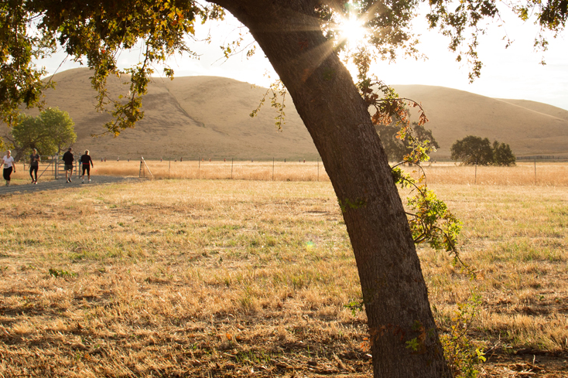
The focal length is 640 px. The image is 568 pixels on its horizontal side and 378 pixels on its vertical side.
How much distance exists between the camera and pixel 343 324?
25.2 feet

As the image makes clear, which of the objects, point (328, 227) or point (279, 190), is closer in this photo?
point (328, 227)

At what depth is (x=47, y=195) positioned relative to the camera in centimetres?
2823

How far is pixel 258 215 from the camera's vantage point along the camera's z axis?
66.6 feet

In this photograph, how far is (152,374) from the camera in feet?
20.4

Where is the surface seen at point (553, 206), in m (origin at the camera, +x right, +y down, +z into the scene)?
(9.41, 0.61, 21.92)

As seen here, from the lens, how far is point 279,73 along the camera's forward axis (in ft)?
15.4

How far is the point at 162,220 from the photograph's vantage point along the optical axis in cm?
1911

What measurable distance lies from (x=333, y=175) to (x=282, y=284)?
5354 millimetres

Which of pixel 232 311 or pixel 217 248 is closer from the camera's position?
pixel 232 311

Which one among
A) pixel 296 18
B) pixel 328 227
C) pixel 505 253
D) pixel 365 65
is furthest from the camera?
pixel 328 227

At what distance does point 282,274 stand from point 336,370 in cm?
440

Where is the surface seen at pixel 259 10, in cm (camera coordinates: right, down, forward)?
(-17, -131, 464)

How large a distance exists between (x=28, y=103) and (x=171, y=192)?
2516 cm

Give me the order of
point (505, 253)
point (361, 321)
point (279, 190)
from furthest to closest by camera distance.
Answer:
point (279, 190), point (505, 253), point (361, 321)

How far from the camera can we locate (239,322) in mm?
7957

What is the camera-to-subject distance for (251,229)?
16.6m

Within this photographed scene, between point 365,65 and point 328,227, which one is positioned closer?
point 365,65

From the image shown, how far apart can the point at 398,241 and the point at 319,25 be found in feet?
5.52

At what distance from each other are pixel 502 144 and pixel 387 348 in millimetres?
71615

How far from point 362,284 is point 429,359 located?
75 centimetres

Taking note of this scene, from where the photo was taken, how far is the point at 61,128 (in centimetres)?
7370

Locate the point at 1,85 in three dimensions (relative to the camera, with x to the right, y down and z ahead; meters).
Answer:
(-2.68, -1.01, 6.31)
